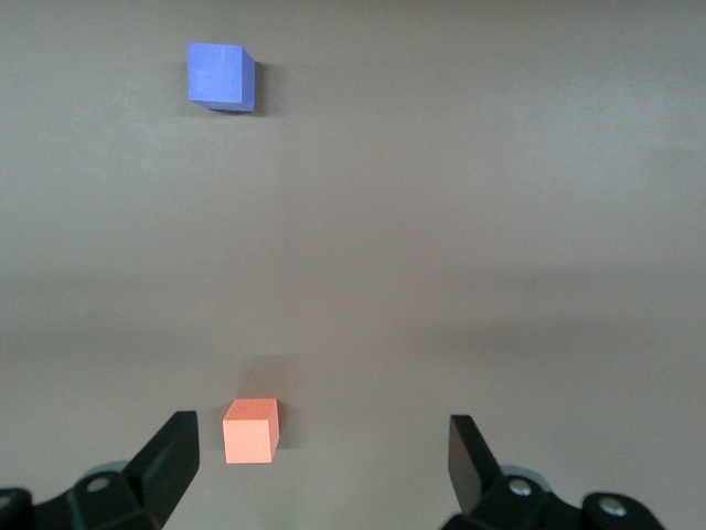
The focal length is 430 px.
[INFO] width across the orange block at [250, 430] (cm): 7.6
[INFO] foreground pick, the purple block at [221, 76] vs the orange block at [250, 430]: purple block
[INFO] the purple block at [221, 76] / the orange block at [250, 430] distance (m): 0.431
